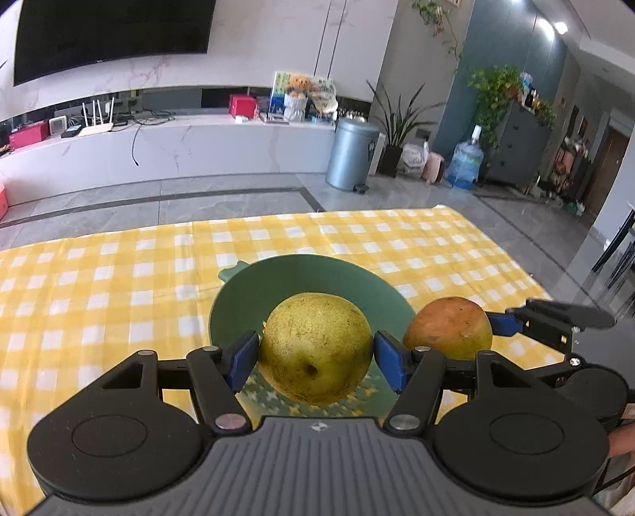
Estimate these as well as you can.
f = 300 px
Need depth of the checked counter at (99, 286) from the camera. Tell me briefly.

The checked counter at (99, 286) lies at roughly 12.5 inches from the camera.

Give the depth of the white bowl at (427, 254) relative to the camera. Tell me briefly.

I don't see the white bowl anywhere in the frame.

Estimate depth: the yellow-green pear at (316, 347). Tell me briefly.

The z-distance from the camera to the yellow-green pear at (316, 347) is 4.9 inches.

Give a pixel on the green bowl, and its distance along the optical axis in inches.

(310, 278), 13.1 inches

